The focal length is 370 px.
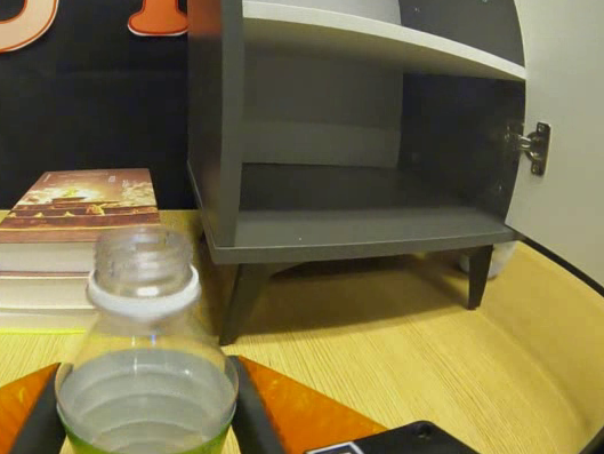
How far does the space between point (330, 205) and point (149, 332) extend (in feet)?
1.069

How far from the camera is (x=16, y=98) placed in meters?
0.495

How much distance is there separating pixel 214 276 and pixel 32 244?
0.848 feet

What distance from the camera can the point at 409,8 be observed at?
1.717 feet

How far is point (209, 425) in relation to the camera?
10.0 cm

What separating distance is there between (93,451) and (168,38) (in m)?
0.679

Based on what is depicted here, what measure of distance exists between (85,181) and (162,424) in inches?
17.47

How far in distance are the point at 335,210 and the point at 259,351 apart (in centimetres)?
18.2

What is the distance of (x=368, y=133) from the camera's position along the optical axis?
59.6 cm

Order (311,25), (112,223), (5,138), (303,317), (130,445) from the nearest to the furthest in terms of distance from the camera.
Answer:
(130,445)
(311,25)
(112,223)
(303,317)
(5,138)

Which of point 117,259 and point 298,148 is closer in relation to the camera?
point 117,259

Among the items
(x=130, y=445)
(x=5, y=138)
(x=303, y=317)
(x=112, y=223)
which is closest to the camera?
(x=130, y=445)

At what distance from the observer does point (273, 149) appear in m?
0.544

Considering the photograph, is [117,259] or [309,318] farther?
[309,318]

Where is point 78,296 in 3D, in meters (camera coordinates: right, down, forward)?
(-0.214, 0.084, 0.305)

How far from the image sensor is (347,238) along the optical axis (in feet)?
1.091

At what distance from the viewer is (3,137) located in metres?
0.516

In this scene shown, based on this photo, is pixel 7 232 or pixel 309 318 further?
pixel 309 318

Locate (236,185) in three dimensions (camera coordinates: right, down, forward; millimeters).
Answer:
(-50, -36, 276)

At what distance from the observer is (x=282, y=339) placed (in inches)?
15.07

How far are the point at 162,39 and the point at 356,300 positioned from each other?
0.579m

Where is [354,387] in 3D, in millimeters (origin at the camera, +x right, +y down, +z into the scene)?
(67, 173, 332)

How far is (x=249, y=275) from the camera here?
0.322 metres
